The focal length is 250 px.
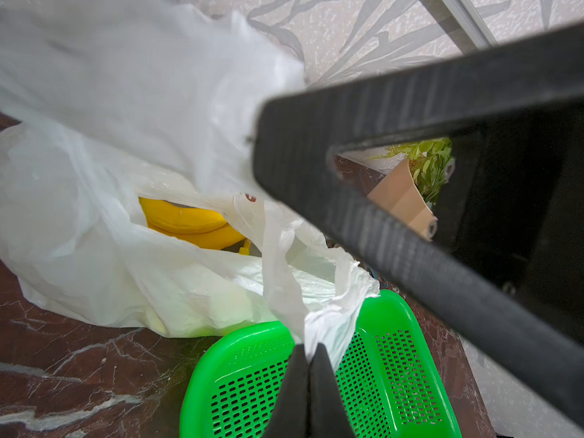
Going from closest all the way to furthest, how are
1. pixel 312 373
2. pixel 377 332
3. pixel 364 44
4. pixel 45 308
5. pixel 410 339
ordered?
pixel 312 373 < pixel 45 308 < pixel 410 339 < pixel 377 332 < pixel 364 44

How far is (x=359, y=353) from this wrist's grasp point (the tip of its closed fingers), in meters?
0.407

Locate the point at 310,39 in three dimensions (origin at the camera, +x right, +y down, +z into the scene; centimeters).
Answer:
(3.8, -33.1, 48.0)

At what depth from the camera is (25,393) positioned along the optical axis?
24.0 centimetres

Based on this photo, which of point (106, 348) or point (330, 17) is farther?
point (330, 17)

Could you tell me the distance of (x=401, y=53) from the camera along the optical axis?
52.0 cm

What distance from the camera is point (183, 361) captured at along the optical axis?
0.306 meters

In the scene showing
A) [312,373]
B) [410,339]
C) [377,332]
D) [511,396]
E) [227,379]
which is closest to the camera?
[312,373]

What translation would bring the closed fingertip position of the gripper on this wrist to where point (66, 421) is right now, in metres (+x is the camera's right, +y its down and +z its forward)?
(-0.215, 0.126, 0.148)

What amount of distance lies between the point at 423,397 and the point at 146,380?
0.404 meters

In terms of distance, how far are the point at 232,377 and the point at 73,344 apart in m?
0.172

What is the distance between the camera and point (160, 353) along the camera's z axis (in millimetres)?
300

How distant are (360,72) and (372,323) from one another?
0.505 m

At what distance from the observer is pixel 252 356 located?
1.062 ft

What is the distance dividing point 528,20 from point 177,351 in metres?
0.857

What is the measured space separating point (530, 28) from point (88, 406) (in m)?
0.944

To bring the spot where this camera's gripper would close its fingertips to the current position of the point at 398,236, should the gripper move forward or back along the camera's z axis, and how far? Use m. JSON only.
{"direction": "back", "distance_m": 0.052}

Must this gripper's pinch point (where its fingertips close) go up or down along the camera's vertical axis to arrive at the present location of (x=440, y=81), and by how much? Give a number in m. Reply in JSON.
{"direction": "up", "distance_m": 0.071}

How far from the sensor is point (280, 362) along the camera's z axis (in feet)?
1.183

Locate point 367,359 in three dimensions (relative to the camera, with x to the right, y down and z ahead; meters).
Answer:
(0.141, 0.244, 0.447)

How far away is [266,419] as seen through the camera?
1.047ft

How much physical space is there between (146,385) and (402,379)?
0.386 meters

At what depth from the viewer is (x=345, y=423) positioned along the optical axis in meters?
0.060

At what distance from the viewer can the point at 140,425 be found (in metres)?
0.266

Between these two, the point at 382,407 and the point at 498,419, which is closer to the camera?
the point at 382,407

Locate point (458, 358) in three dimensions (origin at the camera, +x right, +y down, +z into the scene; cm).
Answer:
(42.5, 33.2, 59.5)
